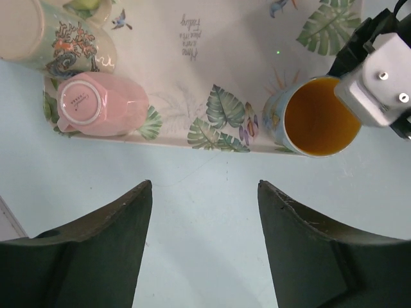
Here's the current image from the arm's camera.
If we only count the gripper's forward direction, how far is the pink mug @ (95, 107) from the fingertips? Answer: 13.2 centimetres
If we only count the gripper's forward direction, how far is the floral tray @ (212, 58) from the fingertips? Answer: 26.0 centimetres
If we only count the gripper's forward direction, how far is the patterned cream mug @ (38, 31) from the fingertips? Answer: 16.1 centimetres
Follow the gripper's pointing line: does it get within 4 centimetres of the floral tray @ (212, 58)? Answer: No
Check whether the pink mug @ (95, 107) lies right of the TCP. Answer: No
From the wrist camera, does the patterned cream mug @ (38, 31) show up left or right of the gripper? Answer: Left
